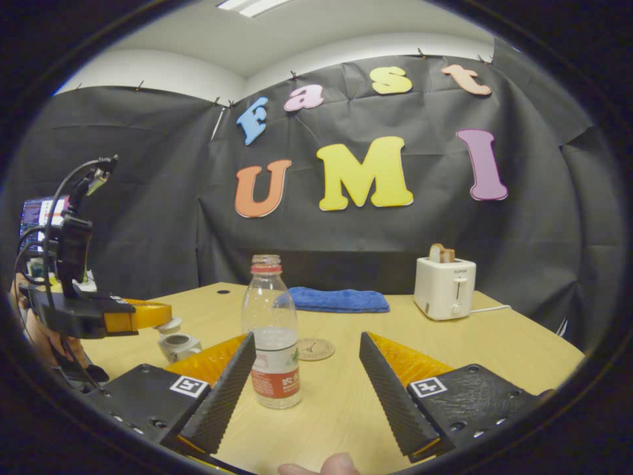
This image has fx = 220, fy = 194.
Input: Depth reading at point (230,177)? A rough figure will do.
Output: 41 in, roughly.
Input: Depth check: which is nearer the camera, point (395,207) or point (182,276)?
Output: It looks like point (395,207) is nearer.
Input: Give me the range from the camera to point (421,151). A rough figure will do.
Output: 25 in, roughly.
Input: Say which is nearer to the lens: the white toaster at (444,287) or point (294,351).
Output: Point (294,351).
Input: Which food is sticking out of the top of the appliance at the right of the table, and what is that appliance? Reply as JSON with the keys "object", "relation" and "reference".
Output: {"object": "bread", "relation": "in", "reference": "toaster"}
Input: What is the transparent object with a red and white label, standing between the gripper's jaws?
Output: A plastic bottle
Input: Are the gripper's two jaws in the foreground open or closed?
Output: The gripper's jaws are open, with a gap between them.
